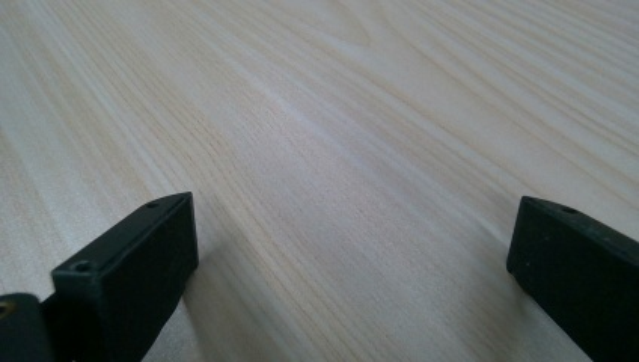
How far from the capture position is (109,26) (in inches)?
5.82

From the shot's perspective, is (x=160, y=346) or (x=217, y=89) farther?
(x=217, y=89)

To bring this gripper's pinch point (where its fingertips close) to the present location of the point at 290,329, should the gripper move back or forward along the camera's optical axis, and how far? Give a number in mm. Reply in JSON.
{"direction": "back", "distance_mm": 23}

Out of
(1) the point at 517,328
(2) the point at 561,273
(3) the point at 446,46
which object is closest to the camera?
(2) the point at 561,273

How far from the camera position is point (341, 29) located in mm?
145

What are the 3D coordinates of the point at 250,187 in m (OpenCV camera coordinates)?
(-0.023, 0.002, 0.109)

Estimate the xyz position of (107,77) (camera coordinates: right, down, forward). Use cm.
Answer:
(-8.6, -4.2, 13.3)

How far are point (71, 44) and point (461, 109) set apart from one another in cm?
16.7

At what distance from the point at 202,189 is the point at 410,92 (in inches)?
3.36

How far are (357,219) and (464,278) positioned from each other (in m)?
0.035

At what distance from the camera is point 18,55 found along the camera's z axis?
0.140 m

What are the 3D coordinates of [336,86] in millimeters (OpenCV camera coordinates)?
(7, -37, 129)

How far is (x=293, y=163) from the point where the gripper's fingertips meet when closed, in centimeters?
2.2

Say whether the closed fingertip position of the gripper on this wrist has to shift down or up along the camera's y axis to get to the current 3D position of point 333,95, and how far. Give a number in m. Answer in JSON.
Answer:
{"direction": "up", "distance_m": 0.040}

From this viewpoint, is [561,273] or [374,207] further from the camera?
[374,207]

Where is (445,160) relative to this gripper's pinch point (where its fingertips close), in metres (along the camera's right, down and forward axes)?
(0.035, -0.014, 0.001)

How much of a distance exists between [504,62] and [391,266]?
10.1 cm

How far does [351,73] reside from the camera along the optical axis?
133 millimetres

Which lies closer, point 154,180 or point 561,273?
point 561,273

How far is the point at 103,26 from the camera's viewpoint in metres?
0.148

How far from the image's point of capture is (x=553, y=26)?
145mm

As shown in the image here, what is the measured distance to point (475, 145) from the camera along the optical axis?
11.6 cm

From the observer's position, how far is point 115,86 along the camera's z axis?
0.429ft

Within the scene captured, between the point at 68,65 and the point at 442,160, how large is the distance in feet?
0.511

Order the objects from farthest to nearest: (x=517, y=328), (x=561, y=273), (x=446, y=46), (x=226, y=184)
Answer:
(x=446, y=46), (x=226, y=184), (x=517, y=328), (x=561, y=273)

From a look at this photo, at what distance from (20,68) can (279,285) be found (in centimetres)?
14.4

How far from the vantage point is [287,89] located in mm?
129
